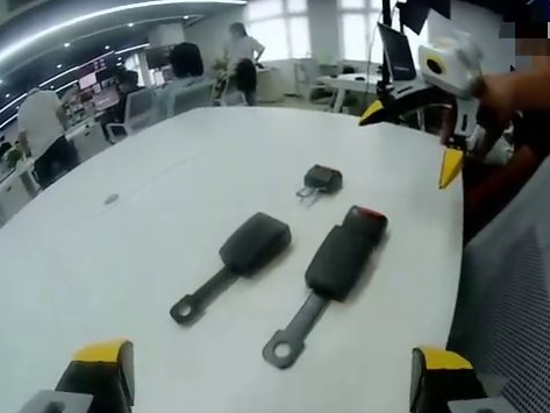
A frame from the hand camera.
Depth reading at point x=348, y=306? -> 8.1 in
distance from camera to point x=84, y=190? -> 18.8 in
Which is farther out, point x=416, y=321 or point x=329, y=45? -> point x=329, y=45
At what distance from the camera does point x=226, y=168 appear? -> 18.2 in
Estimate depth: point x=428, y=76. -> 10.0 in
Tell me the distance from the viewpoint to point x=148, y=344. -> 6.9 in
